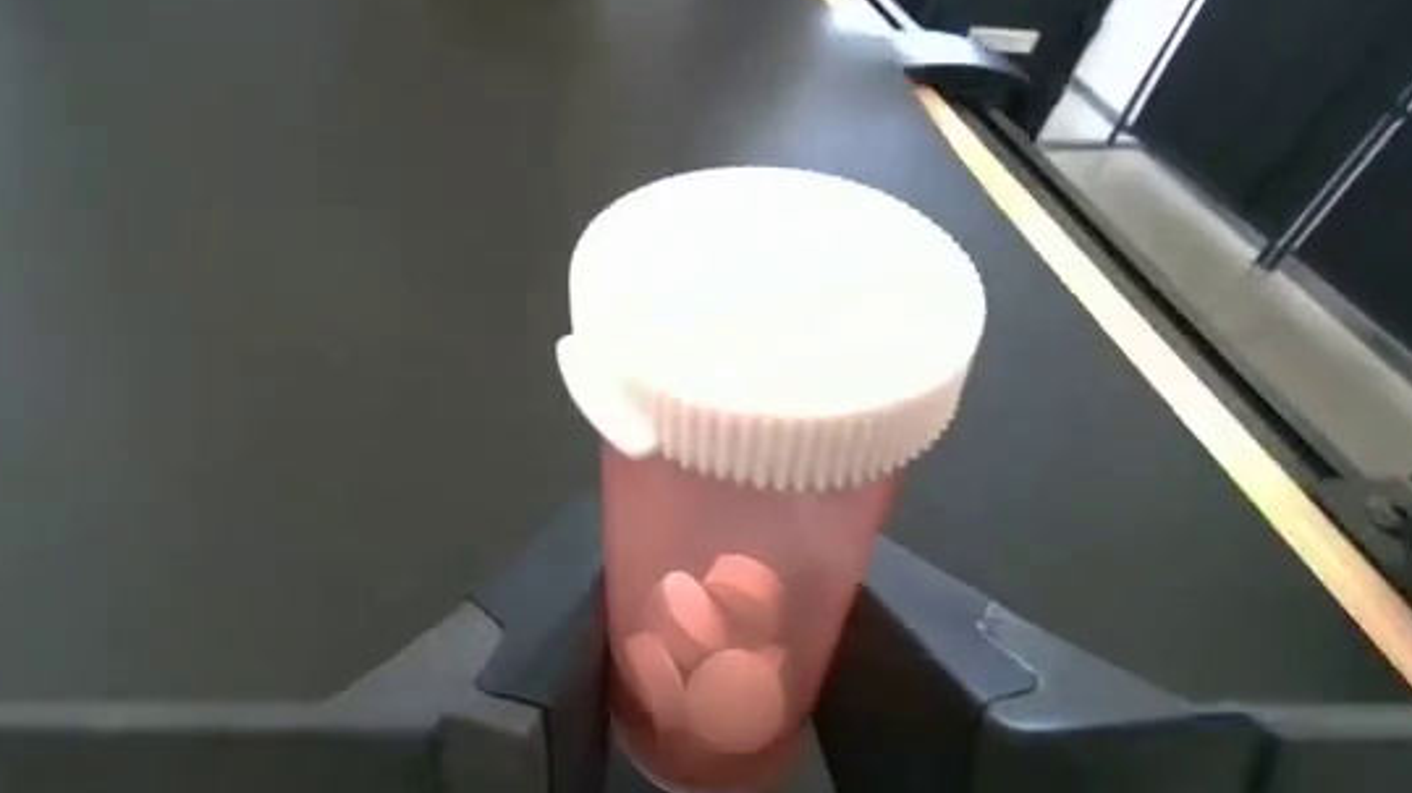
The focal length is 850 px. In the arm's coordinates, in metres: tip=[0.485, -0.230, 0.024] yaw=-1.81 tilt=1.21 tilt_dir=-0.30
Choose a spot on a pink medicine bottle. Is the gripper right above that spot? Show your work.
Pink medicine bottle: pixel (771, 344)
Going straight down, the gripper lands at: (667, 628)
Gap right in the image ≈ -0.008 m (measured in the arm's xy plane; from this camera angle, the point appears right of the landing spot)
Gap up in the image ≈ -0.029 m (measured in the arm's xy plane; from this camera angle, the point appears above the landing spot)
Image right, in the arm's axes = (cos(yaw), sin(yaw)) = (cos(-1.81), sin(-1.81)) = (-0.237, -0.972)
Image up, in the arm's axes = (-sin(yaw), cos(yaw)) = (0.972, -0.237)
Move = gap right × image right + gap up × image up = -0.008 × (-0.237, -0.972) + (-0.029) × (0.972, -0.237) = (-0.026, 0.015) m
New position = tip + move = (0.485, -0.230) + (-0.026, 0.015) = (0.459, -0.215) m
Length of the move = √((-0.026)² + 0.015²) = 0.030 m
Lined up (within 0.02 m)? 0.030 ≥ 0.02, so no
